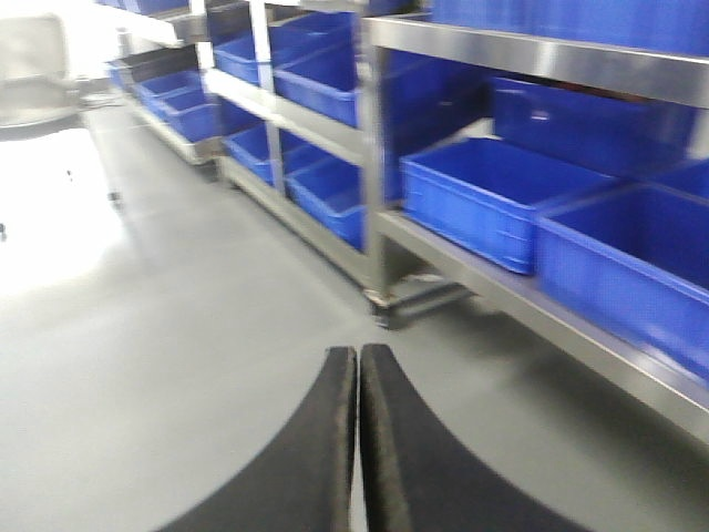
<question>Depth estimate for the spot at [41, 116], please. Answer in metres. Tell me briefly.</question>
<answer>The depth is 2.40 metres.</answer>
<question>Depth estimate for the spot at [289, 183], please. Answer in metres. Tell me briefly.</question>
<answer>The depth is 2.10 metres.</answer>
<question>Depth estimate for the spot at [233, 348], please. Answer in metres. Tell me briefly.</question>
<answer>The depth is 1.65 metres.</answer>
